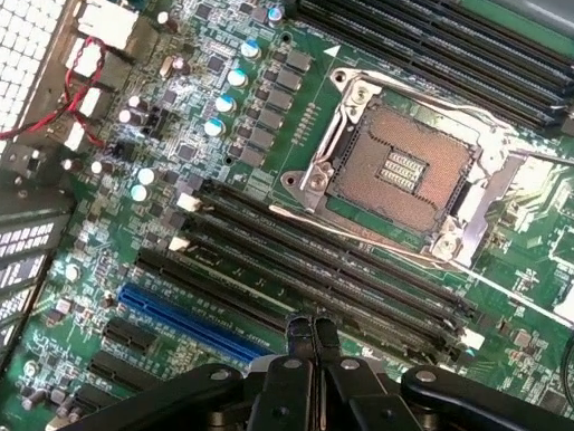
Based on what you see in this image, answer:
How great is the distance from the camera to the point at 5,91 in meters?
0.169

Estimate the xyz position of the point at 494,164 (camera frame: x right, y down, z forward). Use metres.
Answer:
(0.098, -0.024, 0.209)

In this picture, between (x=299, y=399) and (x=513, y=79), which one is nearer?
(x=299, y=399)

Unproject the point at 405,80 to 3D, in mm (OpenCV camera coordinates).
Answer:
(58, -65, 212)

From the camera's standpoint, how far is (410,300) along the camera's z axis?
8.54 inches

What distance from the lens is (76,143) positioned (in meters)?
0.207

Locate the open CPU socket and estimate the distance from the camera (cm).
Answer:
(401, 166), 21.5 cm

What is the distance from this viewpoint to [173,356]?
231 mm

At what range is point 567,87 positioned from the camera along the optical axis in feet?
0.660

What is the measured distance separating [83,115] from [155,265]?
3.18 inches

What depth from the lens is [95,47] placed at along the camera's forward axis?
190 mm

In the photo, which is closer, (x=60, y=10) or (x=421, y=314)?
(x=60, y=10)

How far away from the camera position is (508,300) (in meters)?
0.218

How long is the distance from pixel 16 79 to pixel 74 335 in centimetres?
13.3

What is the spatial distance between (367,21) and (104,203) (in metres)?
0.159

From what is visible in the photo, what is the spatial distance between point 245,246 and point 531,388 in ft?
0.524

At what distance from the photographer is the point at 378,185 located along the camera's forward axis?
8.46 inches

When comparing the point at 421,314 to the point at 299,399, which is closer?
the point at 299,399
